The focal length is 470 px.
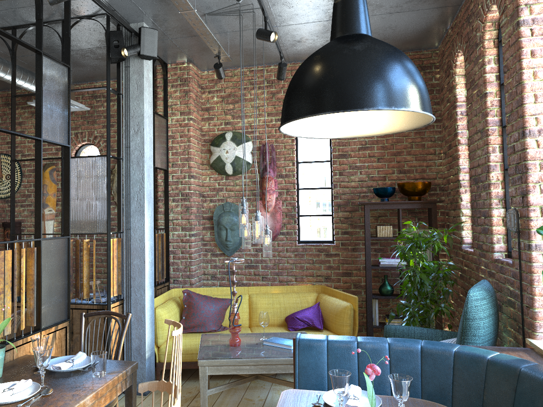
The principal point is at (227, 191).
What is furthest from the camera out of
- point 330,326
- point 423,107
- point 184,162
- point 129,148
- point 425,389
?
point 184,162

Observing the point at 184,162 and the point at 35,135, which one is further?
the point at 184,162

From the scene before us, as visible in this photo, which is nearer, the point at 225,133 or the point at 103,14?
the point at 103,14

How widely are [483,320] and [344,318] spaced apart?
1.79m

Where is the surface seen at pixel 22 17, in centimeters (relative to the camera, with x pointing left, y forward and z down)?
(179, 409, -152)

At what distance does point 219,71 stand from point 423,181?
2461mm

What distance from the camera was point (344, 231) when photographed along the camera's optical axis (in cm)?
518

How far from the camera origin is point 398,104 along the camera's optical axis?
1405 mm

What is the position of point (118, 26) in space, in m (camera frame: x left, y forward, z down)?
(1.00, 4.30, -1.51)

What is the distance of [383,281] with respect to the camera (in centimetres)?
506

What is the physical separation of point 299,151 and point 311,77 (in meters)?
4.02

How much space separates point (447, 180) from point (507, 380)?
9.31 feet

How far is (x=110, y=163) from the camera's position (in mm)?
4006

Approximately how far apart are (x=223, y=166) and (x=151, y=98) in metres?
1.39

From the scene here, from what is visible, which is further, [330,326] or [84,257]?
[330,326]

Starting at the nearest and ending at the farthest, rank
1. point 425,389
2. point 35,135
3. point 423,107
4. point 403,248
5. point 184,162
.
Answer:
point 423,107 < point 425,389 < point 35,135 < point 403,248 < point 184,162

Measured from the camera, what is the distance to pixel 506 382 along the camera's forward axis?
2.24m

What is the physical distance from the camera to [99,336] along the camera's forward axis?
3920 mm

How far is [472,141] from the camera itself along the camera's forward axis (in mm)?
3787

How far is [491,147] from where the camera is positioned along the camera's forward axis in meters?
3.41

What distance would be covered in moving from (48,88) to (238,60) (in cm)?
263

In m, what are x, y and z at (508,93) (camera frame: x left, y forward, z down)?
(-1.77, 2.95, -0.62)

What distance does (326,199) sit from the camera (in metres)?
5.38
